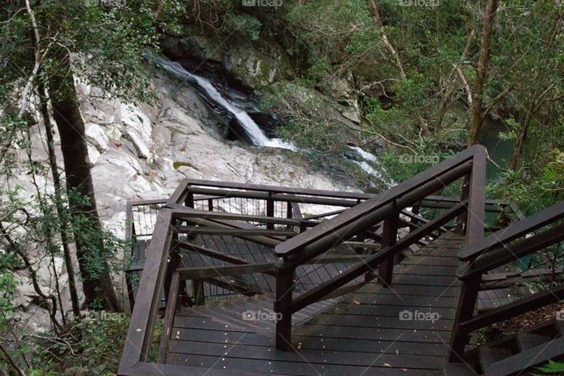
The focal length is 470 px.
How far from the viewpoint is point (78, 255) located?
24.2 feet

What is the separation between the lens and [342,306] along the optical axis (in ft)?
13.7

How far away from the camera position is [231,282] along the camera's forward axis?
6385mm

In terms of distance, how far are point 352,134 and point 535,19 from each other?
23.0 ft

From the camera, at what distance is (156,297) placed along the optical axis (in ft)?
10.9

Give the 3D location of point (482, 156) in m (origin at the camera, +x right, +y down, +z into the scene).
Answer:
(1.82, -0.29, 4.43)

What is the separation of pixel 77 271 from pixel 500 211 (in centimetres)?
748

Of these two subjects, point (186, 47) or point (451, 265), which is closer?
point (451, 265)

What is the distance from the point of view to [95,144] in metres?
12.3

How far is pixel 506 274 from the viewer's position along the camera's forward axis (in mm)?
5854

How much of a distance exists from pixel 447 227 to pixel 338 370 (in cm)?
438

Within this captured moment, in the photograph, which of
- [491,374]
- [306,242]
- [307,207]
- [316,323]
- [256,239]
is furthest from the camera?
[307,207]

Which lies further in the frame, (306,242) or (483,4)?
(483,4)

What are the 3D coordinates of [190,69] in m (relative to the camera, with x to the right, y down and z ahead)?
(-3.59, -4.62, 18.03)

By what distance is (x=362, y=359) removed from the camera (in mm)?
3631

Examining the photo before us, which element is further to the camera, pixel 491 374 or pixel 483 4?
pixel 483 4

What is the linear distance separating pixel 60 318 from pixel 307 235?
7.00 m

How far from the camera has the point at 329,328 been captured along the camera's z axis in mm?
3933

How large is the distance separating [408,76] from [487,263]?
46.6 feet

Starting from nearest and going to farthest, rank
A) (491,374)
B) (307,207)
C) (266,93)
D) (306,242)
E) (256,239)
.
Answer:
(491,374), (306,242), (256,239), (307,207), (266,93)

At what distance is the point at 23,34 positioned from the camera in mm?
5872

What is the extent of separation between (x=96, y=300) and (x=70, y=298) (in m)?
0.97

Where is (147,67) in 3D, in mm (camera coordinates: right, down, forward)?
(-4962, -4436, 16956)
